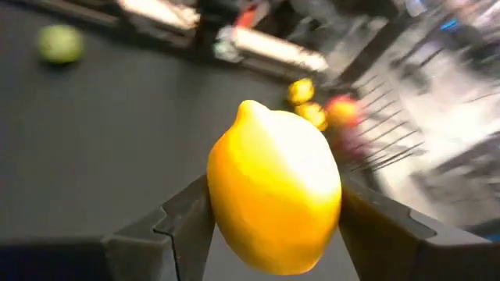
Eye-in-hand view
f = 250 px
The yellow lemon at 273,176 width? Report lengths in mm. A rough figure will do.
49
